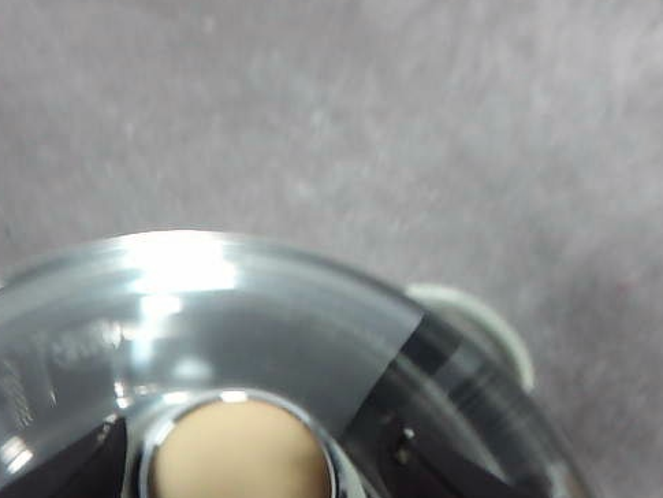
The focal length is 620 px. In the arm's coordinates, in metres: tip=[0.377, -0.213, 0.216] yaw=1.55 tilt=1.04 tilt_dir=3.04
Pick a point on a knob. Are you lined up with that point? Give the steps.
Knob: pixel (241, 487)
Spot straight below the gripper: (253, 440)
Offset right in the picture ≈ -0.003 m
Offset up in the picture ≈ -0.010 m
Picture right, in the arm's axes = (cos(yaw), sin(yaw)) = (cos(1.55), sin(1.55)) = (0.021, 1.000)
Picture up, in the arm's axes = (-sin(yaw), cos(yaw)) = (-1.000, 0.021)
Move = offset right × picture right + offset up × picture up = -0.003 × (0.021, 1.000) + (-0.010) × (-1.000, 0.021) = (0.010, -0.003) m
New position = tip + move = (0.377, -0.213) + (0.010, -0.003) = (0.387, -0.216) m
Distance to move = √(0.010² + (-0.003)²) = 0.010 m
Lined up (within 0.02 m)? 0.010 < 0.02, so yes
